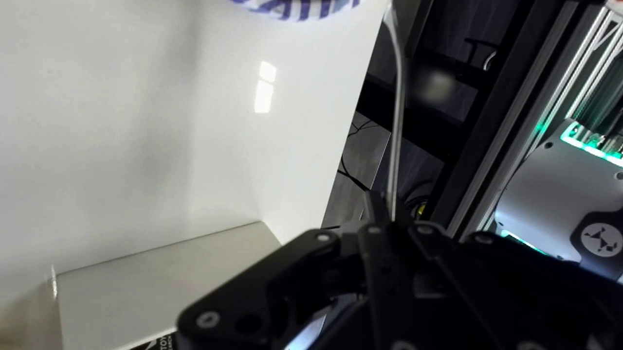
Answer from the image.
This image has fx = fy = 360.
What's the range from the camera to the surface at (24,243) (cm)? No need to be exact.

18 centimetres

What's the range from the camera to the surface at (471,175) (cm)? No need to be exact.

45 centimetres

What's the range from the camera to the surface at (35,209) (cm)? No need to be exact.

18 centimetres

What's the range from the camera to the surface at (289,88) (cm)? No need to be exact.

23 centimetres

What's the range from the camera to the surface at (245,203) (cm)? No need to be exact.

26 centimetres

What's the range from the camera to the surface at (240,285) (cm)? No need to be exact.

10 centimetres

